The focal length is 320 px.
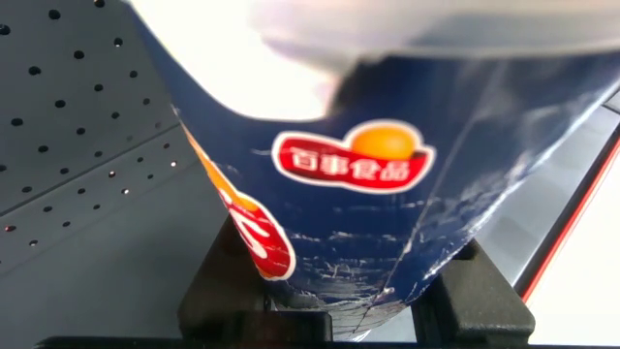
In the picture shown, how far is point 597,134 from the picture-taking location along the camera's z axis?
1.358ft

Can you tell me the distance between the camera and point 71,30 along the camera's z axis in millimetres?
198

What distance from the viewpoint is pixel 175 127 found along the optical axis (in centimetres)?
29.3

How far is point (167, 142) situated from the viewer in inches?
11.65

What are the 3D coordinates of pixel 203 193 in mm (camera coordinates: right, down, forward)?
(-108, 16, 322)

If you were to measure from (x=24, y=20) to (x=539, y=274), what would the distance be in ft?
1.39

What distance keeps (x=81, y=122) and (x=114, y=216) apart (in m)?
0.10

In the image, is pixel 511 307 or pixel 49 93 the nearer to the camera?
pixel 511 307

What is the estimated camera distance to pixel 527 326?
63 millimetres

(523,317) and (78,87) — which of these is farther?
(78,87)

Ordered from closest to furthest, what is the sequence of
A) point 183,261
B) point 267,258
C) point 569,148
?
point 267,258 < point 183,261 < point 569,148

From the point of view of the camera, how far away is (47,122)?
21.6 cm

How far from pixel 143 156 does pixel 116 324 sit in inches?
5.60

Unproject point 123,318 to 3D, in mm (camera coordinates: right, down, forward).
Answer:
(-153, 115, 256)

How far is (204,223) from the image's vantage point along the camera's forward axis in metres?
0.31

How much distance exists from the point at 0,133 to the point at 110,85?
7.2cm

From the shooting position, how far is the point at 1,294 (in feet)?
0.81
